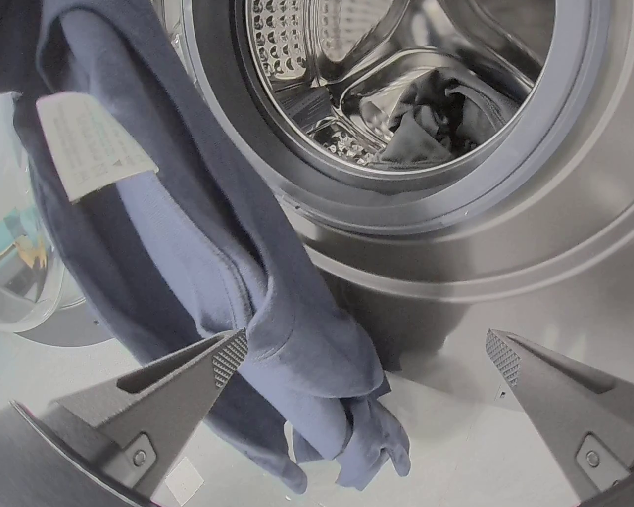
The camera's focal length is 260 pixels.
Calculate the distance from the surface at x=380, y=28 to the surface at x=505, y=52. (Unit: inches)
8.0

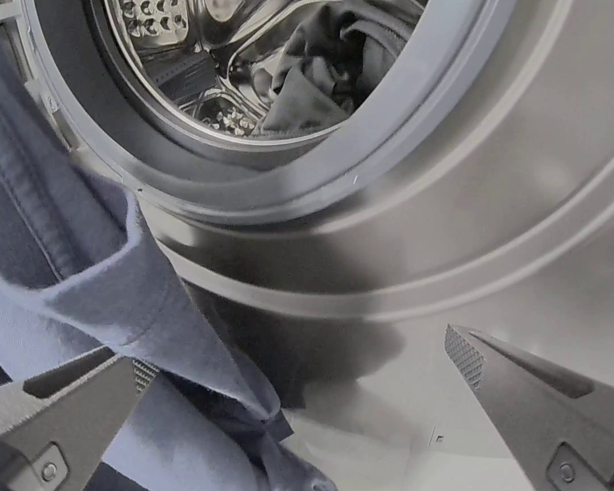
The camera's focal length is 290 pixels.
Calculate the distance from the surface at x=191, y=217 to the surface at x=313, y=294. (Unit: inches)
3.6

